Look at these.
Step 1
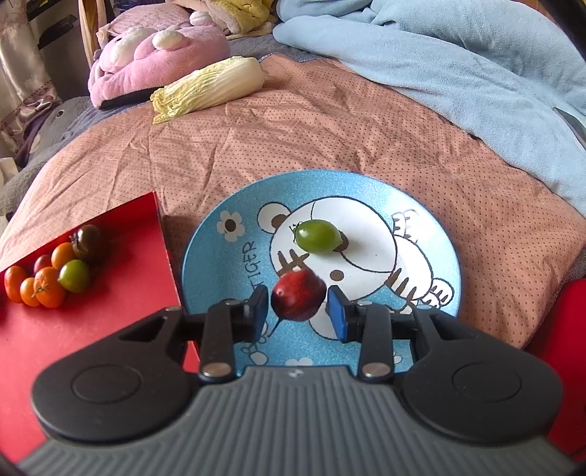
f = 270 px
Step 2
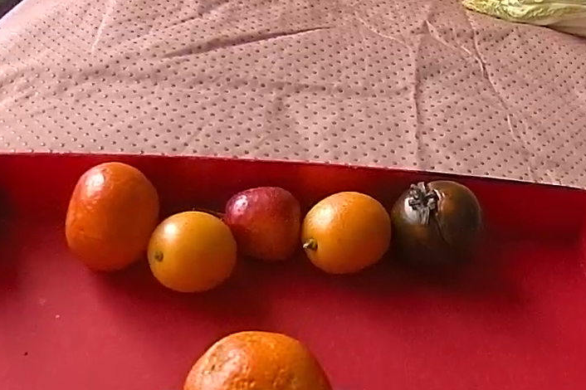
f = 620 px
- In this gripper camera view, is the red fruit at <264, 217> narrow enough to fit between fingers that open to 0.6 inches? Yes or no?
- no
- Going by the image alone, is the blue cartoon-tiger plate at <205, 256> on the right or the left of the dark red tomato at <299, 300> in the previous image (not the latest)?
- left
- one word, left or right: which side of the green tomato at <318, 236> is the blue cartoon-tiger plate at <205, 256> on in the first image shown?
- left
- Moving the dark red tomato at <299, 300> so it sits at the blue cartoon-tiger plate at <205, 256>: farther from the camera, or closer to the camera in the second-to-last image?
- farther
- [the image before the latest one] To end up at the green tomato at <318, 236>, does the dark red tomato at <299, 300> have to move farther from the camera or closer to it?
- farther
